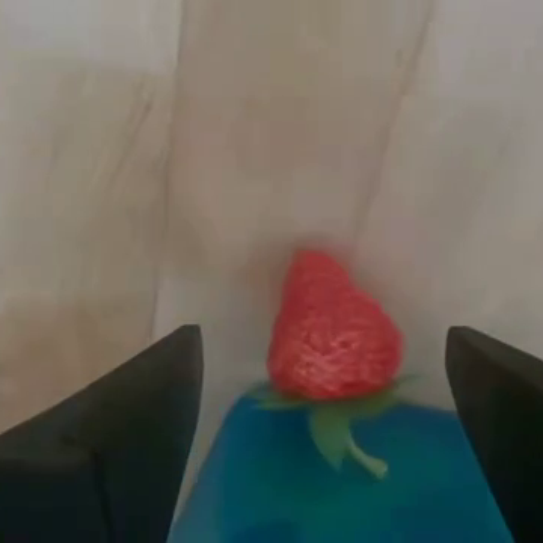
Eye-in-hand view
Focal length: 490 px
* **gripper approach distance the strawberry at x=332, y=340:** 0.7 centimeters
